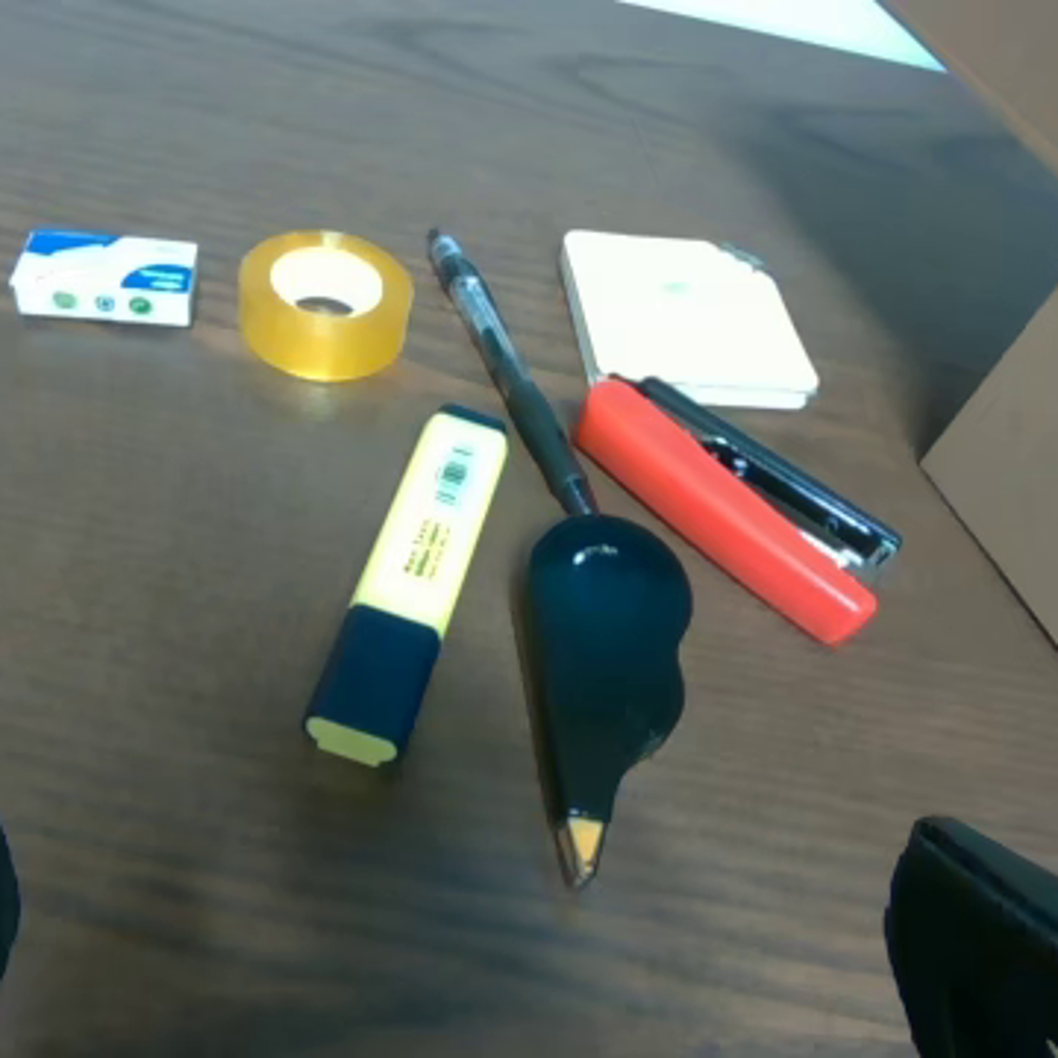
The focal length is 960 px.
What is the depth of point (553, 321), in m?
0.343
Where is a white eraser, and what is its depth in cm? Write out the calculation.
Location: (89, 274)
Edges: (16, 270), (192, 283)
Size in the image = √((192 − 16)² + (283 − 270)²) = 176 px
True size ≈ 5.3 cm
Depth = focal length × true size / size in the image = 960 × 5.3 / 176 = 28.9 cm
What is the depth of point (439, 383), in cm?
31.2
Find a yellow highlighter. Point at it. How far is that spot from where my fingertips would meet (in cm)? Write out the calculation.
Where the fingertips would meet: at (435, 868), depth ≈ 9.5 cm
Yellow highlighter: at (362, 709), depth ≈ 21.6 cm
Forward = object depth − fingertip depth = 21.6 − 9.5 = 12.1 cm
Right of the fingertips ≈ -1.8 cm
Down from the fingertips ≈ 0.7 cm
Straight-line distance = √(forward² + right² + down²) = √(12.1² + (-1.8)² + 0.7²) = 12.3 cm
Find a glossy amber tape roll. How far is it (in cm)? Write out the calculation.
Location: (324, 283)
Edges: (242, 307), (409, 307)
Size in the image = 409 − 242 = 167 px
True size ≈ 5.3 cm
Depth = focal length × true size / size in the image = 960 × 5.3 / 167 = 30.5 cm
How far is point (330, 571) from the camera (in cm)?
25.8
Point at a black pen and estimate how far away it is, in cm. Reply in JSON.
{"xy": [533, 415], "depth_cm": 29.8}
